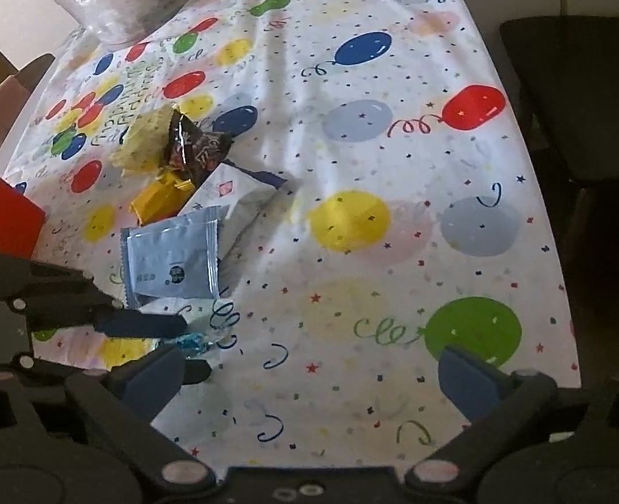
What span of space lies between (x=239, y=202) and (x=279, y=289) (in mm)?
62

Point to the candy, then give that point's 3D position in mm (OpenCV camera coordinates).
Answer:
[199, 344], at (-66, 55, 246)

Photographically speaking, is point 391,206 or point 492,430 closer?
point 492,430

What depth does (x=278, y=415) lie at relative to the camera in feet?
0.68

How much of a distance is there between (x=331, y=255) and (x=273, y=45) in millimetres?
244

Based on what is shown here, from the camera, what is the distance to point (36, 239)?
0.39 m

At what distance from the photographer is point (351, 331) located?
21.4 cm

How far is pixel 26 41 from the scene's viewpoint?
991mm

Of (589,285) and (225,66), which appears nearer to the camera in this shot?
(225,66)

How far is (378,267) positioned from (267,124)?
15.5 cm

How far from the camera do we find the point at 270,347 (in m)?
0.23

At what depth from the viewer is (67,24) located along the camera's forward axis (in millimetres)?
962

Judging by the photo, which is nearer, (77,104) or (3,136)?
(77,104)

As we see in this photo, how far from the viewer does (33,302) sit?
190 millimetres

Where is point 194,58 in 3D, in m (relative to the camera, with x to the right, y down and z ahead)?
(-0.129, -0.215, 0.430)

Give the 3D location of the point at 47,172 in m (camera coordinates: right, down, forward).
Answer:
(-0.326, -0.098, 0.454)

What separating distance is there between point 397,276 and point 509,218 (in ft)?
0.22

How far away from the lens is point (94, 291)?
0.745ft
